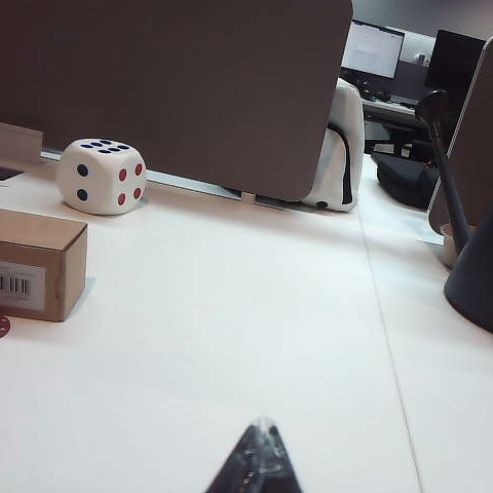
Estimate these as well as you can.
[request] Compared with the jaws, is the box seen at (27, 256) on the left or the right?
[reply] Left.
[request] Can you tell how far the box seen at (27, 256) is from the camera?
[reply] 36.9 centimeters.
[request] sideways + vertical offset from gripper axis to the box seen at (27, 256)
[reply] 21.5 centimeters to the left; 11.9 centimeters down.
